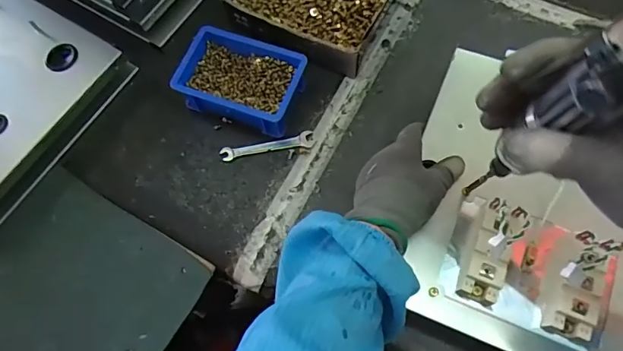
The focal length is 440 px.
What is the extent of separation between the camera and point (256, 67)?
0.57m

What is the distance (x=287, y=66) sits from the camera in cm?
56.8

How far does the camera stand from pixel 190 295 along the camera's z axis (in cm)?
50.3

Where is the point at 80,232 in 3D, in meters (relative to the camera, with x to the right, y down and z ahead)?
(-0.282, 0.069, 0.538)

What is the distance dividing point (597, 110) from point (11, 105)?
640 mm

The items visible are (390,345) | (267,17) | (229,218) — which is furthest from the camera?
(267,17)

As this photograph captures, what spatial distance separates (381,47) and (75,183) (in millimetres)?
450

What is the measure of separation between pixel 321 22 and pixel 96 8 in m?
0.32

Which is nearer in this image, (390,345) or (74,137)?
(390,345)

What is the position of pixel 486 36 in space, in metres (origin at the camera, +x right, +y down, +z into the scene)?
(0.247, -0.197, 0.620)

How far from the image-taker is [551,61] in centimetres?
25.9

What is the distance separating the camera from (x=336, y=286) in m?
0.33

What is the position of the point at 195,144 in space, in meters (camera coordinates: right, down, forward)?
(-0.153, -0.041, 0.579)

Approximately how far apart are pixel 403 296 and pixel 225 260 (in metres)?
0.24

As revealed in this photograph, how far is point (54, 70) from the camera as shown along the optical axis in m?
0.58

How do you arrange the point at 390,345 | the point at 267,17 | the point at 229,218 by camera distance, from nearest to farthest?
the point at 390,345, the point at 229,218, the point at 267,17

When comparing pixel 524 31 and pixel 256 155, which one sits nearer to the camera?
pixel 256 155

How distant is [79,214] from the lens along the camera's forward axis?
1.807ft

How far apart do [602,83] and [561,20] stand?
477mm

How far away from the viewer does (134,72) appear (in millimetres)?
612

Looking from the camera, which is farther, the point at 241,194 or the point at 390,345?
the point at 241,194

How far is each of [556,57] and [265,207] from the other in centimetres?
36.1

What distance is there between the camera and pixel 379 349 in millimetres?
352
